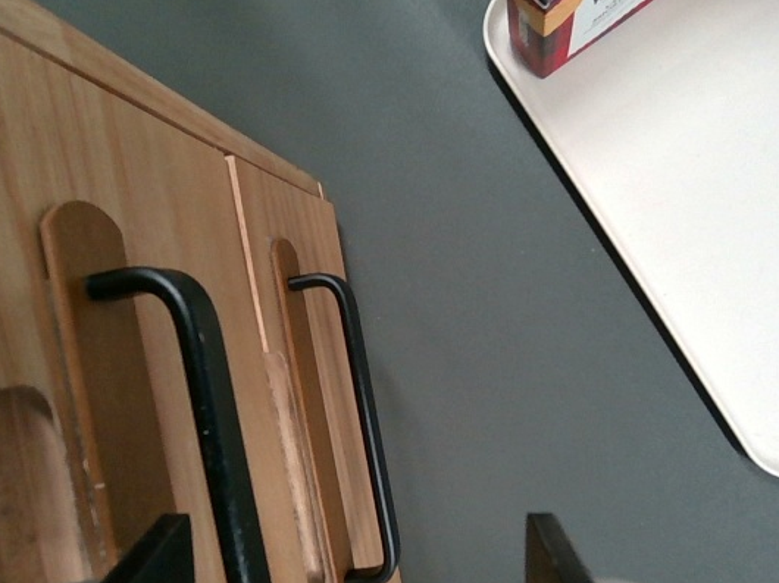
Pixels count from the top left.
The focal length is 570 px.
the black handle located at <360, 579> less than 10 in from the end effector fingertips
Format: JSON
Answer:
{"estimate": true}
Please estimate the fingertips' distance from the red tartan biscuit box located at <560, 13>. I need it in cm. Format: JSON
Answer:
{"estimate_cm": 28.6}
